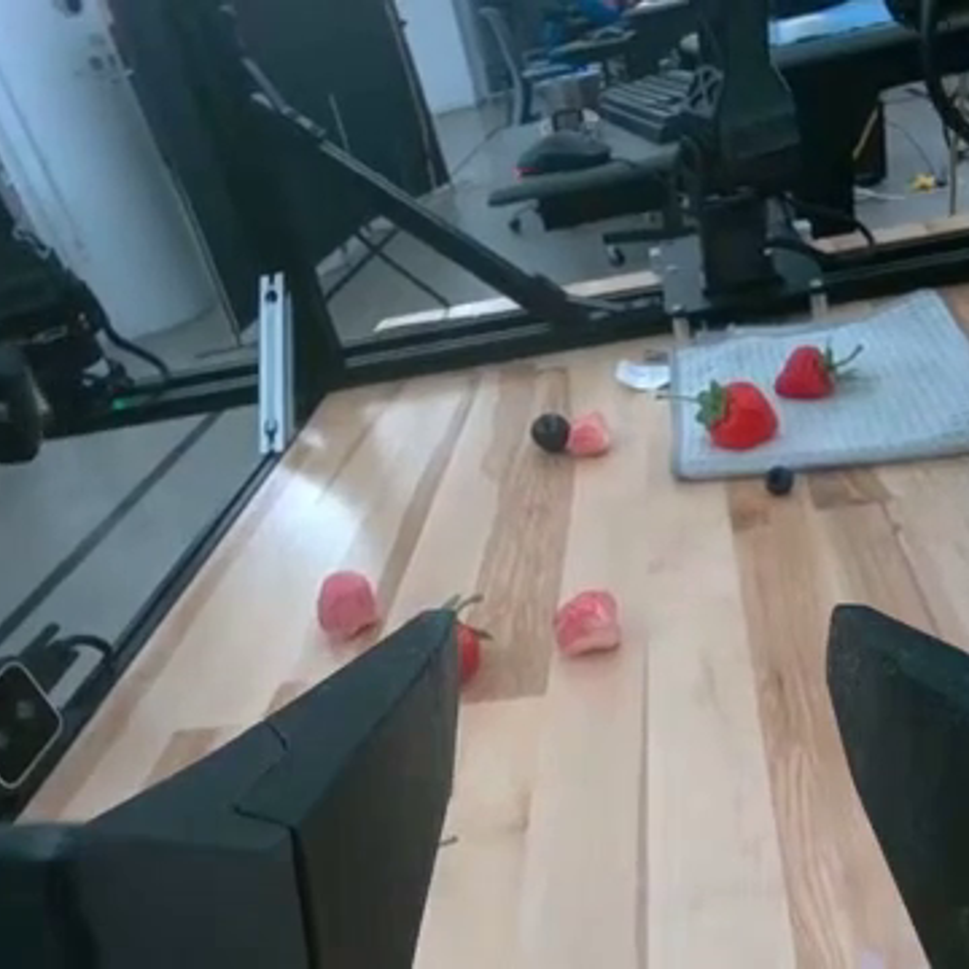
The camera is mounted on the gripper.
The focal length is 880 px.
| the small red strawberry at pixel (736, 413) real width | 3.6 cm |
